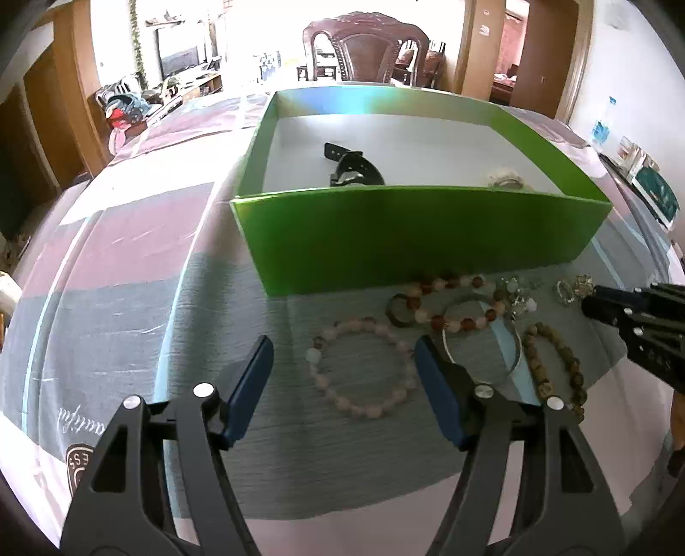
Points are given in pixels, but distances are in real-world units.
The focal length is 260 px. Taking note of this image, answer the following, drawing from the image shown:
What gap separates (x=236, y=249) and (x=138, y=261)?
0.096 metres

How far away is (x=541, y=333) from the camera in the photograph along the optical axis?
0.139 metres

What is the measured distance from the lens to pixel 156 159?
0.291m

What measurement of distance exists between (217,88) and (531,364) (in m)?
5.095

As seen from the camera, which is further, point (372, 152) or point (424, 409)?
point (372, 152)

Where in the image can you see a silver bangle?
(510, 347)

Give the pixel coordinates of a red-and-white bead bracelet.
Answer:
(445,304)

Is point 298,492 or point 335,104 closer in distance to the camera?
point 298,492

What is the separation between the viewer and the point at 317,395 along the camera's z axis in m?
0.121

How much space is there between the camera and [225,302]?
0.151m

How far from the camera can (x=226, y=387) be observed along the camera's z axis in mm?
75

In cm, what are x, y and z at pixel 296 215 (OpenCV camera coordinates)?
(-2.0, -2.4, 10.9)

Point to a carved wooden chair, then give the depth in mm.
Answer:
(368, 51), 685 mm

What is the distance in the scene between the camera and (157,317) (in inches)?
5.62

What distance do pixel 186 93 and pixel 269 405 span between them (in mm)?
4076

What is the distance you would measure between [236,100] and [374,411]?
599 mm

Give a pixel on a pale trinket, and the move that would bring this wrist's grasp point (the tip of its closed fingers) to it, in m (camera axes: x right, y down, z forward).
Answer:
(505,180), offset (0.143, -0.115, 0.058)

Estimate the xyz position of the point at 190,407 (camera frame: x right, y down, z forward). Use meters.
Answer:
(-0.045, 0.041, 0.061)

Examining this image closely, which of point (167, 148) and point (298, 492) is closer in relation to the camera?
point (298, 492)

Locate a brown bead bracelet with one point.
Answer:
(557,368)

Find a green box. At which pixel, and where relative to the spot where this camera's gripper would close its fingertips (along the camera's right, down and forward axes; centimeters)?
(420, 240), offset (4.0, -5.1, 0.0)

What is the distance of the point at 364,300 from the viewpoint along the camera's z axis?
15.7 centimetres

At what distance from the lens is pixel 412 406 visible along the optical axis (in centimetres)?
11.8
